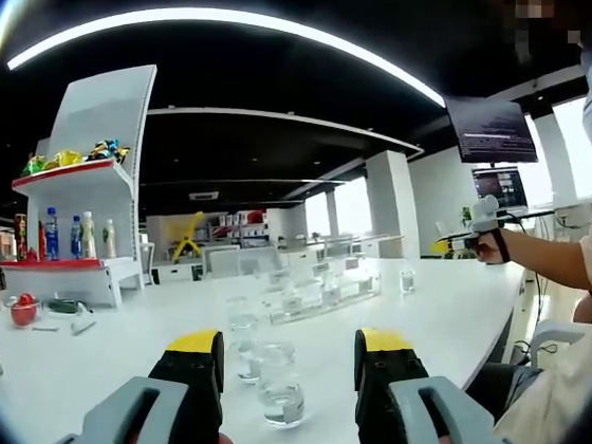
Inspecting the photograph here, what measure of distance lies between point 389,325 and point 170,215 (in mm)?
6520

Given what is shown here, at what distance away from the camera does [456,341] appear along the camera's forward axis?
9.60 inches

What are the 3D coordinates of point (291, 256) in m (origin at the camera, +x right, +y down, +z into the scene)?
(-0.058, 0.428, 2.778)

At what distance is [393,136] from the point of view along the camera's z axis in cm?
407.0

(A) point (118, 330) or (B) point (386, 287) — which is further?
(B) point (386, 287)

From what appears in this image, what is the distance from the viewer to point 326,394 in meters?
0.21

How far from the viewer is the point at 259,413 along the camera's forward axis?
0.576 feet

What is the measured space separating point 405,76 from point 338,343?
2.73 m

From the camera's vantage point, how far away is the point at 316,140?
4.08 m

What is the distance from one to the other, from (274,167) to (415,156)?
3660 mm

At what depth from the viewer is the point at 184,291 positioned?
0.88 meters

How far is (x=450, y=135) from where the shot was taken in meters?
3.90

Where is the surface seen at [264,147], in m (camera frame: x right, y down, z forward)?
(-0.592, -1.432, 4.114)

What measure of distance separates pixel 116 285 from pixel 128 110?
94.8cm

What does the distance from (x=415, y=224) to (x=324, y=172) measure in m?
2.68

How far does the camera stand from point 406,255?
422.8 cm

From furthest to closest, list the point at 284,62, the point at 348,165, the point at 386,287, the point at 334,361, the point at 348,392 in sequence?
1. the point at 348,165
2. the point at 284,62
3. the point at 386,287
4. the point at 334,361
5. the point at 348,392

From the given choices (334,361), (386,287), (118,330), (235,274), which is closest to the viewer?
(334,361)

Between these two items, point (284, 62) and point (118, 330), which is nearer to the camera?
point (118, 330)

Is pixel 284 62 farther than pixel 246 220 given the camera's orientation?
No

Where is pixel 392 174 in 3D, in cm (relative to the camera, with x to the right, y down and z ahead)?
(204.4, -98.9, 434.9)

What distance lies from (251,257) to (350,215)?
5.06 meters

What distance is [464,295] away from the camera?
415mm
